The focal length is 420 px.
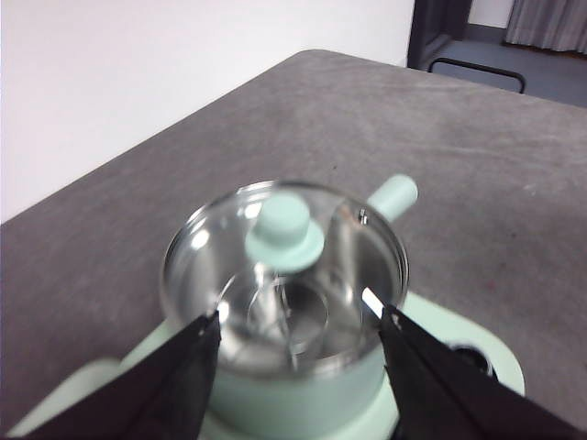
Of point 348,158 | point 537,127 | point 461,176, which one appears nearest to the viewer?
point 461,176

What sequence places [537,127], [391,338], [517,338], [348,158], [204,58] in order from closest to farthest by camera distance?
[391,338]
[517,338]
[348,158]
[537,127]
[204,58]

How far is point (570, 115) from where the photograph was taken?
68.8 cm

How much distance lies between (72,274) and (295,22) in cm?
68.0

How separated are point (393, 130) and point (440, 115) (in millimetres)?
94

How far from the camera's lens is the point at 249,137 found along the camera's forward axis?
66.2 centimetres

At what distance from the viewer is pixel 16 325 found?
40.8 centimetres

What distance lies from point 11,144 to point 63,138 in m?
0.06

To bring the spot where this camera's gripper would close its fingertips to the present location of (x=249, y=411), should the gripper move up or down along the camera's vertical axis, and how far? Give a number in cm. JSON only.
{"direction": "down", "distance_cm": 8.0}

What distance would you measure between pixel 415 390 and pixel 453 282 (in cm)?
37.0

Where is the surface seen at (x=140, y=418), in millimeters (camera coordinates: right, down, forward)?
(-29, 36, 75)

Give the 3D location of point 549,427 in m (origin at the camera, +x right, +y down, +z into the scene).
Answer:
(0.040, 0.033, 0.066)

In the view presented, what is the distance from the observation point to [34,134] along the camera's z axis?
1.707ft

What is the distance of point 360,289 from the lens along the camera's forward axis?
296 mm

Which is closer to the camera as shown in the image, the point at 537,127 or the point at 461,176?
the point at 461,176

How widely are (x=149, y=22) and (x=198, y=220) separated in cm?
43.2

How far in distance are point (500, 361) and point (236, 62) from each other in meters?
0.67

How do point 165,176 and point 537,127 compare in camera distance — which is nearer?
point 165,176

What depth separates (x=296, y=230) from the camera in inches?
9.55

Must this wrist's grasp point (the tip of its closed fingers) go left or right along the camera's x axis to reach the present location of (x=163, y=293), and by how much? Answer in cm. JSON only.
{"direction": "left", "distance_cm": 8.5}

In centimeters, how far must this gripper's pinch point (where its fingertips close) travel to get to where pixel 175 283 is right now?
17.0

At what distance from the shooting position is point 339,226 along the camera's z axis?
12.32 inches

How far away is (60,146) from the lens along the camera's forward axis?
554mm

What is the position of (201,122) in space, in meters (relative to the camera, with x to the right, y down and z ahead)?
(-0.166, -0.164, 0.699)

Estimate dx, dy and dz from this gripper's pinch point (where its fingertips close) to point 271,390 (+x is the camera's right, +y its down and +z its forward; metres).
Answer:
(-0.016, 0.060, 0.097)

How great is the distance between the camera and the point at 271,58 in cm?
85.6

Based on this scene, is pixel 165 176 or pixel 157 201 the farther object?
pixel 165 176
